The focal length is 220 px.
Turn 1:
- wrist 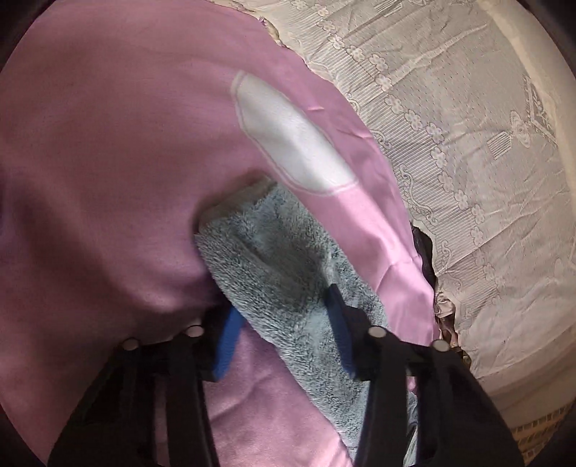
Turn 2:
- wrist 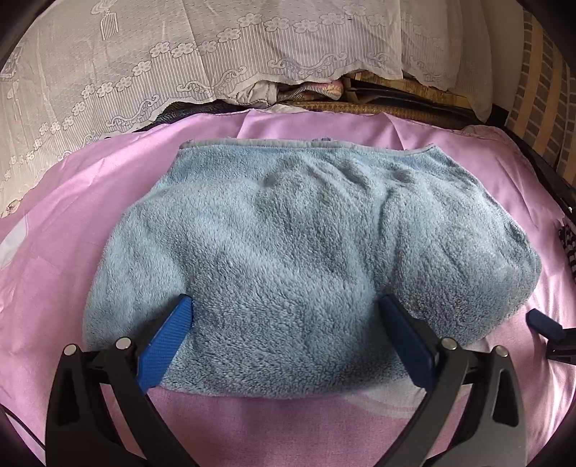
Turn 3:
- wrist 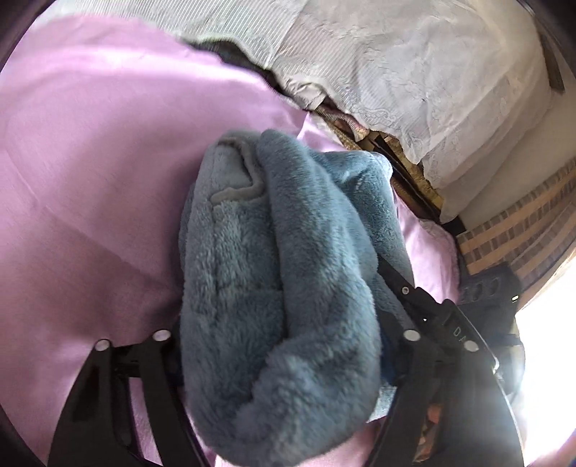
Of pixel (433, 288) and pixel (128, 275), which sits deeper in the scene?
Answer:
pixel (433, 288)
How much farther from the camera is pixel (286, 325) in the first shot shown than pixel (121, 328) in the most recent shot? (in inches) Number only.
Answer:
1.3
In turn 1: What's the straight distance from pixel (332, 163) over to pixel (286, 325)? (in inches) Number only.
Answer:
6.6
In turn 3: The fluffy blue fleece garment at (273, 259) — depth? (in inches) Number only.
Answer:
3.7
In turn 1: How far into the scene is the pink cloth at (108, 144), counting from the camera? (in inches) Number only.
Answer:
3.0
